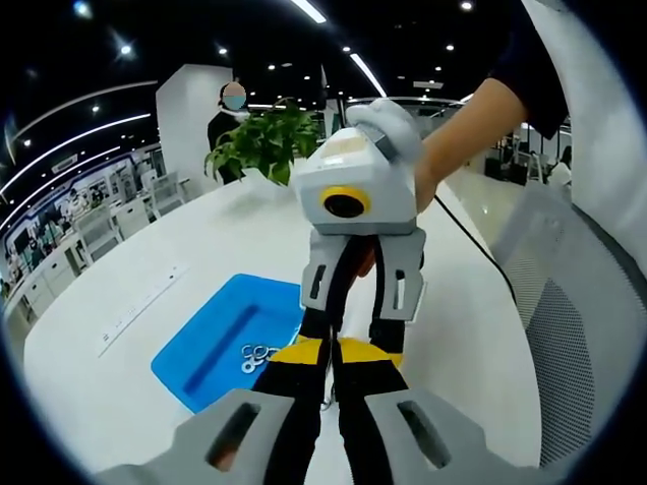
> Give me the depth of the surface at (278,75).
344.8 cm or so.
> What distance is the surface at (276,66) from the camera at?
308.7 cm, roughly.
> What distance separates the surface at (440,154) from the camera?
It's about 17.1 cm away.
